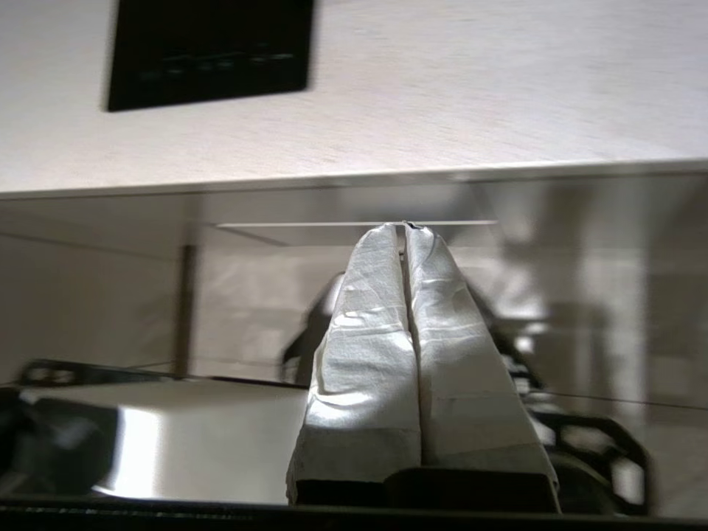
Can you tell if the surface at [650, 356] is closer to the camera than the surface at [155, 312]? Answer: yep
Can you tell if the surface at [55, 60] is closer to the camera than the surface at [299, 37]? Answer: nope
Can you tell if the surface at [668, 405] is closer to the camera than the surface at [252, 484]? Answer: nope
